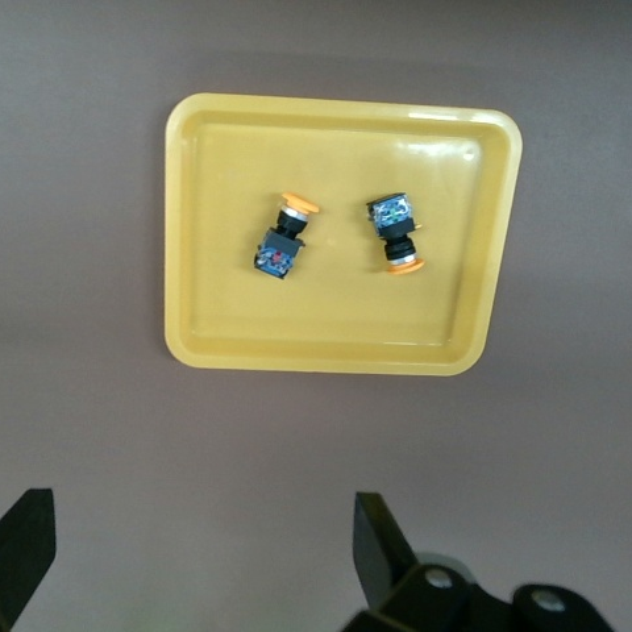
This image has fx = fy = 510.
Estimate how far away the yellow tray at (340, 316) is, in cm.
50.8
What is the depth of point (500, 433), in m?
0.591
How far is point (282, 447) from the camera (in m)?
0.590
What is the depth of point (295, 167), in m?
0.503
